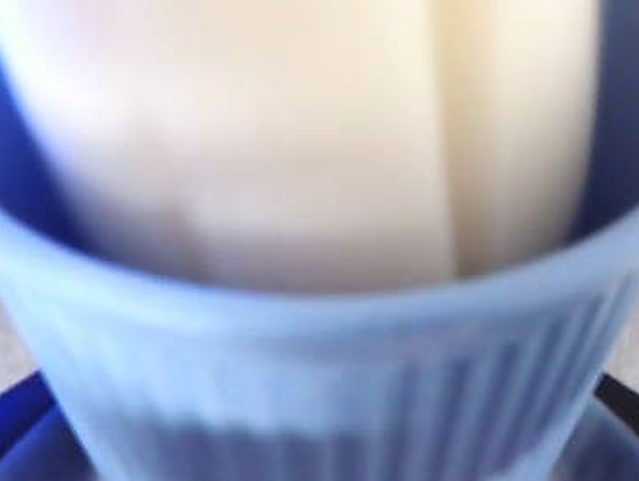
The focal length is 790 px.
<question>How far away does the sponge at (279, 9) sit from the point where this was shot?</question>
<answer>~105 mm.</answer>
<question>Could you work out the distance between pixel (122, 147) and the sponge at (279, 9)?</question>
<answer>~28 mm.</answer>
<question>Would you say pixel (159, 245) sits under 200 mm away from the camera? Answer yes or no.</question>
<answer>Yes.</answer>
<question>What distance is pixel (263, 2) from the camera at?</question>
<answer>~105 mm.</answer>
<question>Could you estimate how far pixel (92, 96) is from the camera?</question>
<answer>~104 mm.</answer>
<question>Checking: how far is pixel (92, 96) from pixel (263, 2)?</question>
<answer>~26 mm.</answer>
<question>Guess how far pixel (46, 141) is from the lens.</question>
<answer>~103 mm.</answer>
<question>What's the camera depth reading for pixel (122, 147)?</question>
<answer>~108 mm.</answer>
